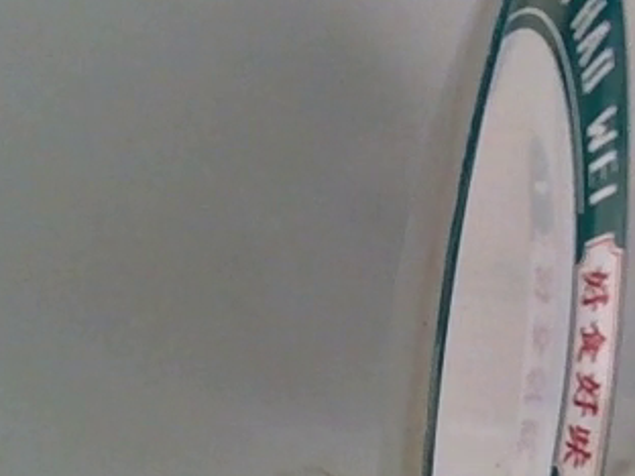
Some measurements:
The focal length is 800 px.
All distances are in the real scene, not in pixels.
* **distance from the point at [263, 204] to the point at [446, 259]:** 4 inches
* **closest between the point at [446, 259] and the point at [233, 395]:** The point at [446, 259]
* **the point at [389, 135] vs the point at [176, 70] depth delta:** 2 inches
